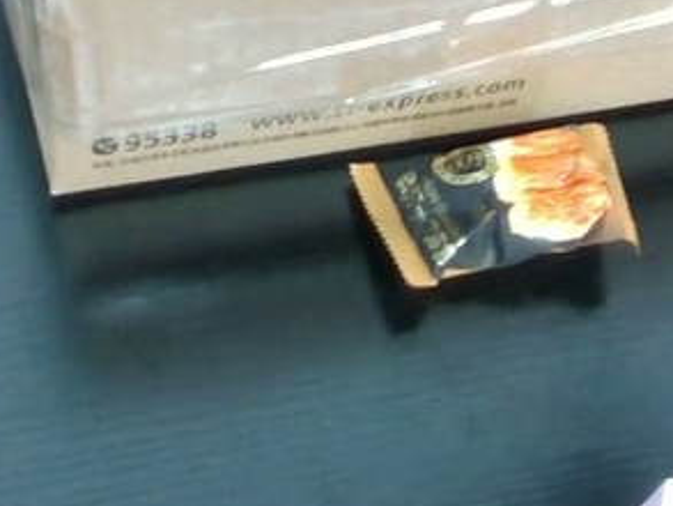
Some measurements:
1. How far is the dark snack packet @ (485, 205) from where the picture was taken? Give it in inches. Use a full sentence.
The z-distance from the camera to the dark snack packet @ (485, 205) is 17.7 inches.
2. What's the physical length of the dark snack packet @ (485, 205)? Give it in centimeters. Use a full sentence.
A ruler laid along the dark snack packet @ (485, 205) would read about 8.4 centimeters.
